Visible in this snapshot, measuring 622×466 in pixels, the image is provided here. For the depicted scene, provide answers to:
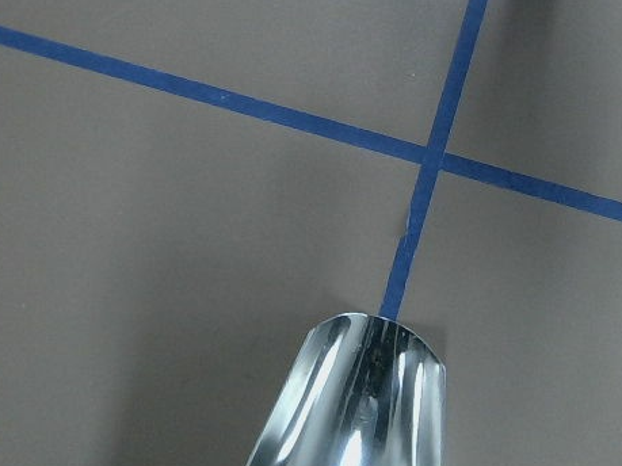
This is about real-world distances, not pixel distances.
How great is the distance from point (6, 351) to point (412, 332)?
0.213m

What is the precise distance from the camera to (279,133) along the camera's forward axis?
0.338m

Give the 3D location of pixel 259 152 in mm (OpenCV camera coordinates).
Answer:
(-28, -44, 338)

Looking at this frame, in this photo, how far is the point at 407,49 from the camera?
1.098 ft

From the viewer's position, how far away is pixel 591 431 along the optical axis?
1.058ft

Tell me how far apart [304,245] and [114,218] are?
102 millimetres

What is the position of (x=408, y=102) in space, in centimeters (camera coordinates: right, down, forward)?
(5.3, -7.1, 33.4)

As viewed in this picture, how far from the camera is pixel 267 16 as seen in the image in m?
0.340

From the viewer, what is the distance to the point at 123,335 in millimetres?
339

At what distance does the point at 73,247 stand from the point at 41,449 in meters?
0.105

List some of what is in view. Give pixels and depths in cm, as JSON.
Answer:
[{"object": "metal scoop", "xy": [350, 446], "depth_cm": 30.5}]

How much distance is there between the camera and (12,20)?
34.9 cm

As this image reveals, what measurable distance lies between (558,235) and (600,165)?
0.144 ft

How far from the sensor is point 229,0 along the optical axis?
342mm

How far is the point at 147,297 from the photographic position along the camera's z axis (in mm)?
339
